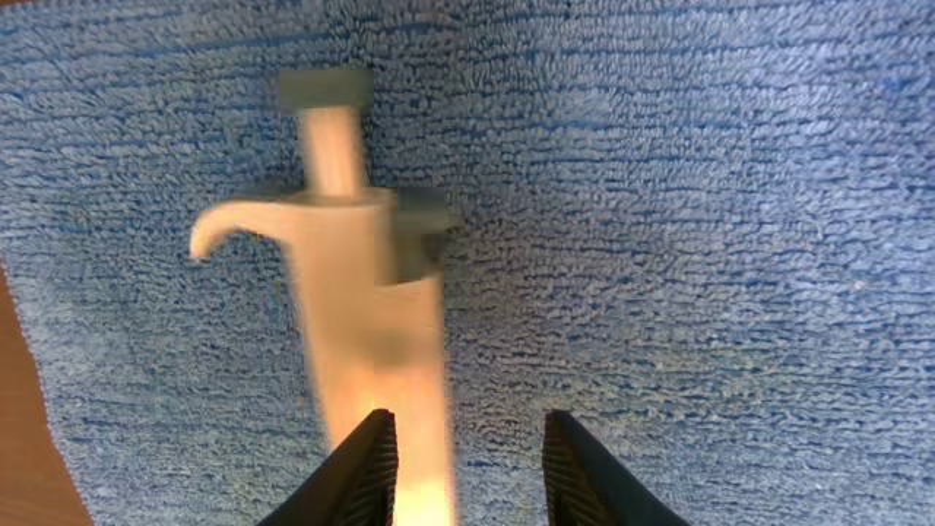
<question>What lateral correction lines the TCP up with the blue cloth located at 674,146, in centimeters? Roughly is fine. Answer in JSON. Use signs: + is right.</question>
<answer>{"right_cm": 5}</answer>
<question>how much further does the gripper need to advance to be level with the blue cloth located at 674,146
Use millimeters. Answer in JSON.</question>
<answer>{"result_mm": 40}</answer>
